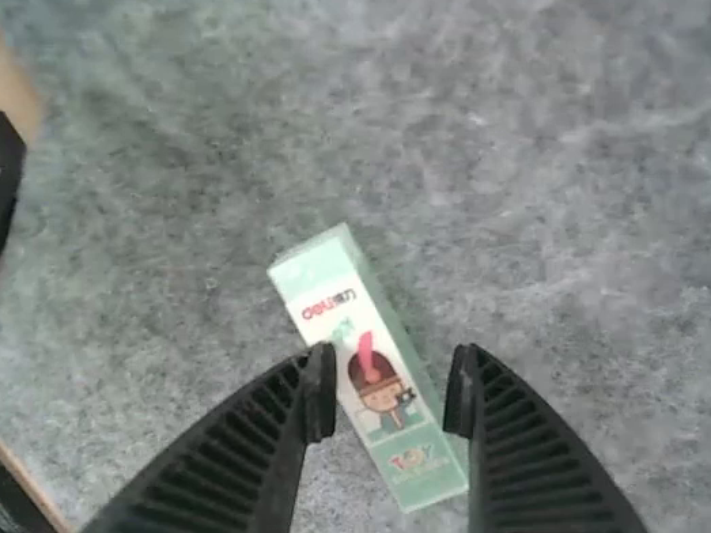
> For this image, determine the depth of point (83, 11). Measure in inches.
about 4.8 in
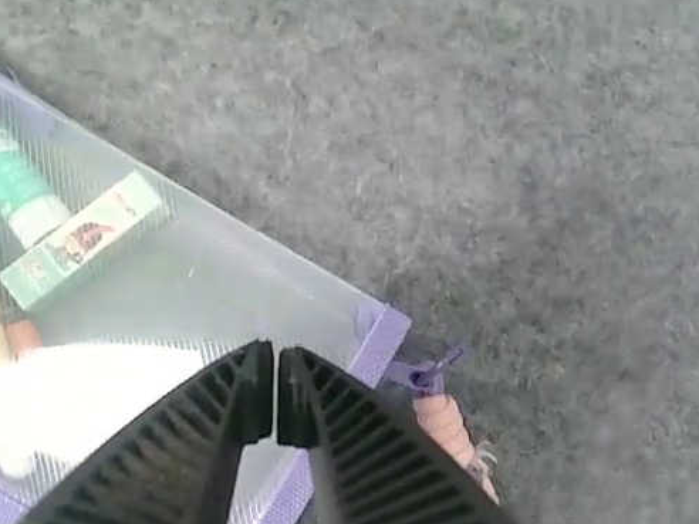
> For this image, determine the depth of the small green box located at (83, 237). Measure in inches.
about 9.3 in
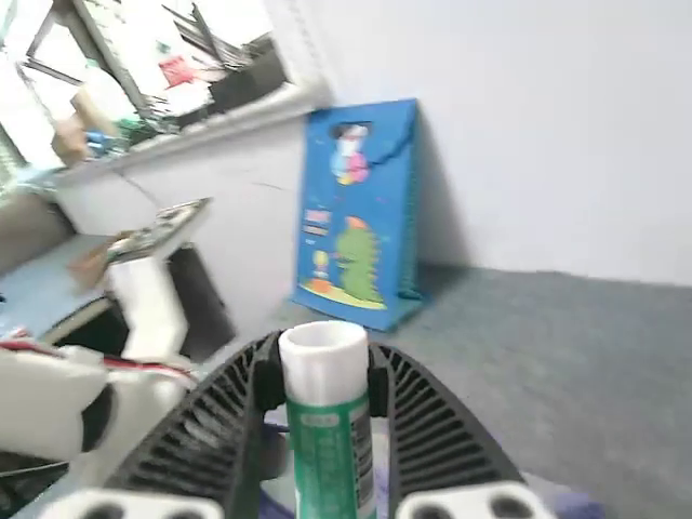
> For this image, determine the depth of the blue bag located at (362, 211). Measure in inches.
about 22.9 in
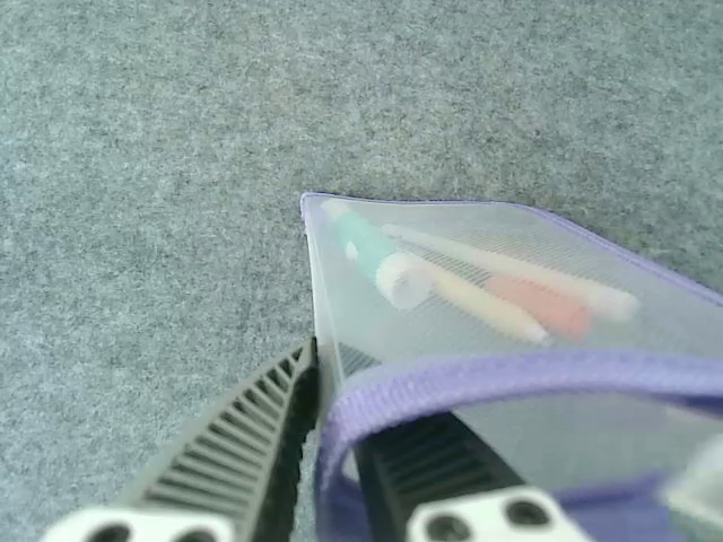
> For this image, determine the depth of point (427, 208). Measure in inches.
about 11.3 in
